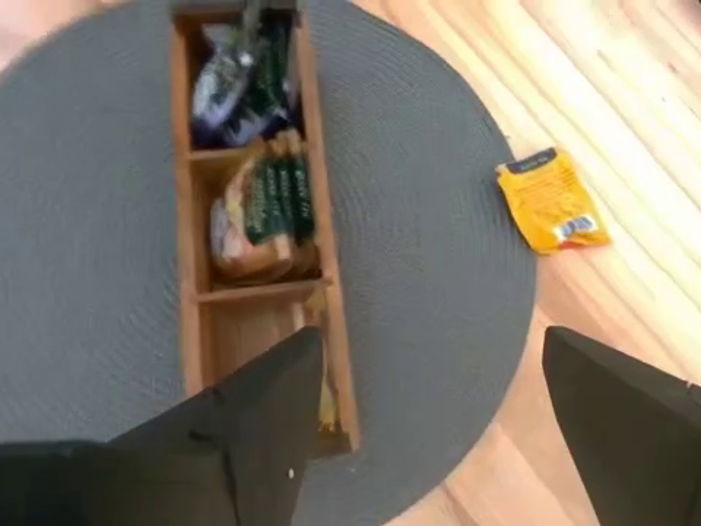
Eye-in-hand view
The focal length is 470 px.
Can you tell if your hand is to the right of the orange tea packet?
No.
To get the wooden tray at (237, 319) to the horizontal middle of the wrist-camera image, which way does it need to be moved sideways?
Right.
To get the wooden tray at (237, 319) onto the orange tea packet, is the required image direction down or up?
Up.
